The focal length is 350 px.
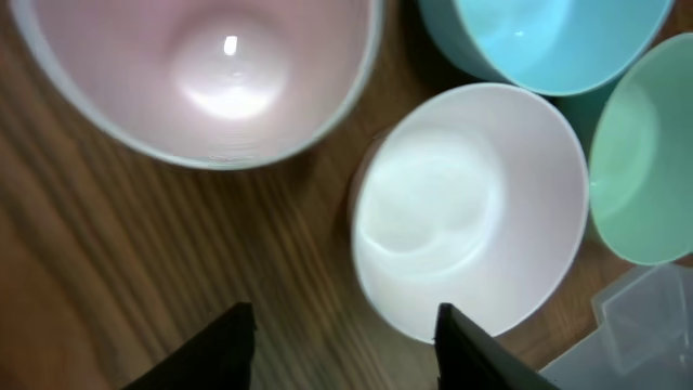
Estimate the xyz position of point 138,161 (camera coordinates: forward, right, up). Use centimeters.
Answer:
(15.4, -9.3, 1.5)

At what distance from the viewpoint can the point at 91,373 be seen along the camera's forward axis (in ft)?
0.55

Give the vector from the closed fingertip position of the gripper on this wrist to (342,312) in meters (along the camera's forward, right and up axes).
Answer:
(0.103, -0.002, -0.032)

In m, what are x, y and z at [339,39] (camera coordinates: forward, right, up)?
(0.110, -0.002, 0.049)

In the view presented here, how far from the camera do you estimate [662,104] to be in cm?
21.7

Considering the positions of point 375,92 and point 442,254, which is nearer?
point 375,92

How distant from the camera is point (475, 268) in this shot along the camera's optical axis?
0.657 ft

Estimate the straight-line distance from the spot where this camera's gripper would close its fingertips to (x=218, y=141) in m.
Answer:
0.09

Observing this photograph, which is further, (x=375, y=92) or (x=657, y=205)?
(x=657, y=205)

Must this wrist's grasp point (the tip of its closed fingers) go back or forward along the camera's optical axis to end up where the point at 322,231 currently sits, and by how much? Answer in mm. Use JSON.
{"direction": "forward", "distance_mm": 90}

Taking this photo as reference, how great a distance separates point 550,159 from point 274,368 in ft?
0.60

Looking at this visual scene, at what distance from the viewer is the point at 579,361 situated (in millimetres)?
259

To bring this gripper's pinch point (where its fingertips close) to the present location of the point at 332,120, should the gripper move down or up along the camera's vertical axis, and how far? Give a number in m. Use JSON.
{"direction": "up", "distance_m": 0.053}

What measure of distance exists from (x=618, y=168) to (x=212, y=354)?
0.27 meters

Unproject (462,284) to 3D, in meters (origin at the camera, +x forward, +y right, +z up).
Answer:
(0.196, 0.065, -0.049)

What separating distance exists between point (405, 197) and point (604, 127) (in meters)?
0.14

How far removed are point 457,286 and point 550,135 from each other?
0.300 feet

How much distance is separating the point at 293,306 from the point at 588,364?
0.23 metres

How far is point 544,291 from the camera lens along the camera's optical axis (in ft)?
0.57

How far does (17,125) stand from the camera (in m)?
0.14

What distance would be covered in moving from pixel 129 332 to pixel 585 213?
228 mm

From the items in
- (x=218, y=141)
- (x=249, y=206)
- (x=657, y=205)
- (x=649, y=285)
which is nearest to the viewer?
(x=218, y=141)

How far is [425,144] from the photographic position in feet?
0.60

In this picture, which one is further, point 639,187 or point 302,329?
point 639,187

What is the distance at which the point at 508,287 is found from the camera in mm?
184

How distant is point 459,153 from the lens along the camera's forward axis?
191 mm

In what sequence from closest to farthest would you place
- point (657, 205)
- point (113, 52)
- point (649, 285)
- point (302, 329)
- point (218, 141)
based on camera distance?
1. point (113, 52)
2. point (218, 141)
3. point (302, 329)
4. point (657, 205)
5. point (649, 285)
